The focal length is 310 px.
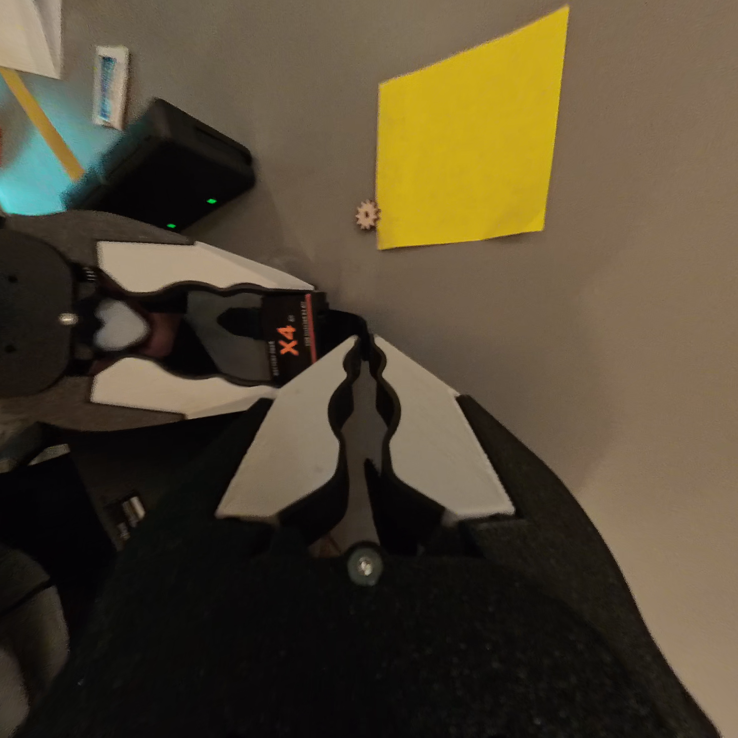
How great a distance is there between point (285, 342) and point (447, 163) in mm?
119

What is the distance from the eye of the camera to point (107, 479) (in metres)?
0.263

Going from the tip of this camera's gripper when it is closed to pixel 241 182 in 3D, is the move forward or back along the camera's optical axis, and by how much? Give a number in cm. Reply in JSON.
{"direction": "forward", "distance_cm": 4.1}

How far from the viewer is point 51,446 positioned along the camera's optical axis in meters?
0.430

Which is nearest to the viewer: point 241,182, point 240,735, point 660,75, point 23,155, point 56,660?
point 240,735

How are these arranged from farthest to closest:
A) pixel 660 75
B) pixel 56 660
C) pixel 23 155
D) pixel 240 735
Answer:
pixel 23 155 > pixel 56 660 > pixel 660 75 > pixel 240 735

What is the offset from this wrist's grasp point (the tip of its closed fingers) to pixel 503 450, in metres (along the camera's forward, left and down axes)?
(-0.075, -0.035, 0.035)

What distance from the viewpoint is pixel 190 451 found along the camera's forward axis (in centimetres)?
29.2

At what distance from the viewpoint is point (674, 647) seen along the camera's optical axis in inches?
4.92

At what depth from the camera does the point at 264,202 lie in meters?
0.200

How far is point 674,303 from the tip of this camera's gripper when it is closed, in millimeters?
118

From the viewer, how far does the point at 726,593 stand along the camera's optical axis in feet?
0.377

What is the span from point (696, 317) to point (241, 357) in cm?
24.4

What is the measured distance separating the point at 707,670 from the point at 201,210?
1.159ft

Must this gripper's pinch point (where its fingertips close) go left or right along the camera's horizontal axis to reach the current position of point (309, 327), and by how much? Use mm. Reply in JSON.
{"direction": "left", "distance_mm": 31}

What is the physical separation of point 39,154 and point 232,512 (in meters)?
0.529

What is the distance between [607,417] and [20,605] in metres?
0.552

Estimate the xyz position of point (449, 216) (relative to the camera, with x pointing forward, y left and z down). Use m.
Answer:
(0.145, -0.038, -0.071)

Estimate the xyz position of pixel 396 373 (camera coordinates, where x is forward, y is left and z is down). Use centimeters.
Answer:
(10.6, -1.0, 0.2)

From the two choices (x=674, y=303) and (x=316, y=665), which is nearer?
(x=316, y=665)

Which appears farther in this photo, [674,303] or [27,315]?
[27,315]

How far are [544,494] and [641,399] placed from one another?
0.087 m

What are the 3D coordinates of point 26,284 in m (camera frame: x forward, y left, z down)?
(0.135, 0.149, -0.037)

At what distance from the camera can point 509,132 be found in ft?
0.422

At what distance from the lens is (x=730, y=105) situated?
9.8cm

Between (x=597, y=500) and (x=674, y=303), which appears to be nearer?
(x=674, y=303)

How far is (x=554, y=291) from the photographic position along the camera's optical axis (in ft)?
0.424
